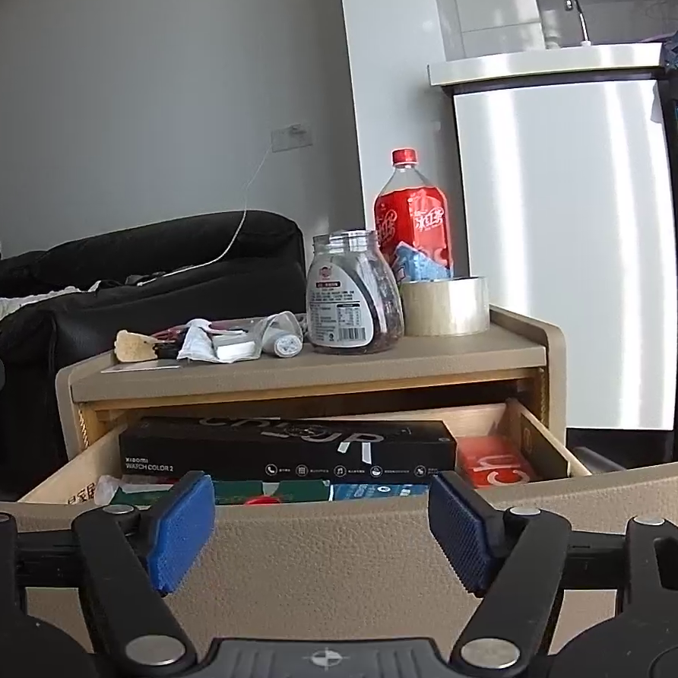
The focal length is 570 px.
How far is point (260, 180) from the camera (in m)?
2.05
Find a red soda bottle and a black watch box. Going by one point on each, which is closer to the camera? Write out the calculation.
Red soda bottle: pixel (413, 210), depth ~ 63.7 cm
Black watch box: pixel (289, 449), depth ~ 44.0 cm
Compare the depths: 44.0 < 63.7
Closer: black watch box
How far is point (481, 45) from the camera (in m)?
1.41
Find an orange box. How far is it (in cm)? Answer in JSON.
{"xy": [495, 460], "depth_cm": 43.3}
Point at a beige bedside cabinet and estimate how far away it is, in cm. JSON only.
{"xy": [305, 365], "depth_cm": 45.8}
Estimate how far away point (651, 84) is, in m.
0.92
